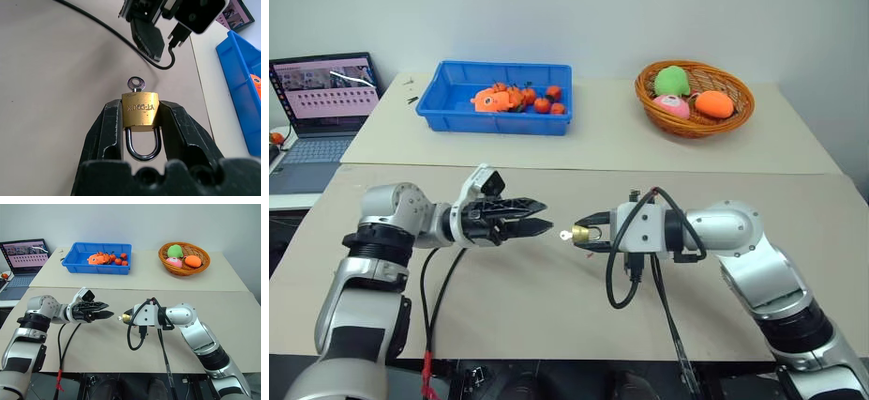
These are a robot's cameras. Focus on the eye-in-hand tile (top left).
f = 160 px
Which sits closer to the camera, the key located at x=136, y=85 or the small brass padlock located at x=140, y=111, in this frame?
the small brass padlock
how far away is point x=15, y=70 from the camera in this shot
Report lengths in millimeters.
approximately 180mm
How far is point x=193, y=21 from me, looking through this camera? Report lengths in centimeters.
approximately 18.8cm
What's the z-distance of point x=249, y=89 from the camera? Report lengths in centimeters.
approximately 37.9cm
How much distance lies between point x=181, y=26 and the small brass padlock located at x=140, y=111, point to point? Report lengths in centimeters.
approximately 15.9cm
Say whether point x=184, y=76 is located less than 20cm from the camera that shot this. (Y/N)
N
